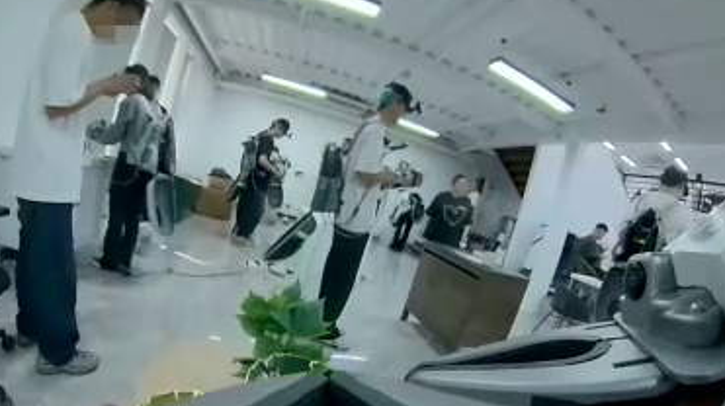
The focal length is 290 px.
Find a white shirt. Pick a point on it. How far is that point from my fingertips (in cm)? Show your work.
Where the fingertips would meet: at (347, 359), depth ≈ 11.0 cm
White shirt: at (362, 202), depth ≈ 164.2 cm
Ahead = object depth − fingertip depth = 164.2 − 11.0 = 153.2 cm
Right of the fingertips ≈ 19.2 cm
Down from the fingertips ≈ -17.3 cm
Total distance = √(ahead² + right² + down²) = √(153.2² + 19.2² + (-17.3)²) = 155.4 cm
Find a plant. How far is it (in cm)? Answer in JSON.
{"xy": [284, 326], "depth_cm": 56.6}
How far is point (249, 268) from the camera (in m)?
2.88
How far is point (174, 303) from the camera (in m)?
1.82
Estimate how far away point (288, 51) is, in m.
4.24
